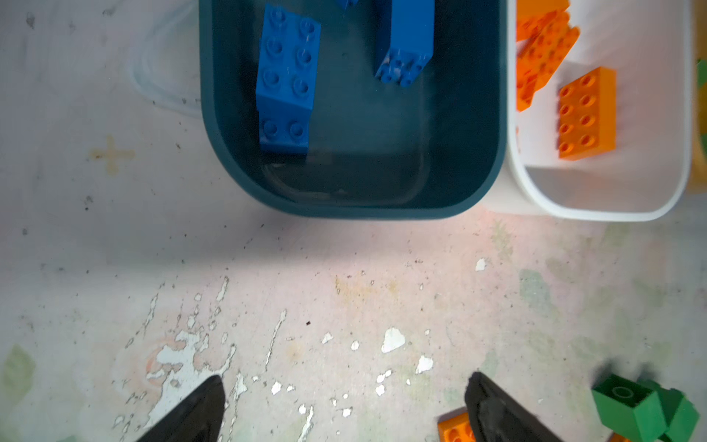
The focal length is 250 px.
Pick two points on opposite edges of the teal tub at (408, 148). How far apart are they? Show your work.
Actual size ≈ 16.3 cm
Edges: (202, 109), (507, 109)
Size in the image = 507 − 202 = 305 px
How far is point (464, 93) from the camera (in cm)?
17.0
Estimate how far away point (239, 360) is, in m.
0.175
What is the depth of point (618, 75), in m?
0.218
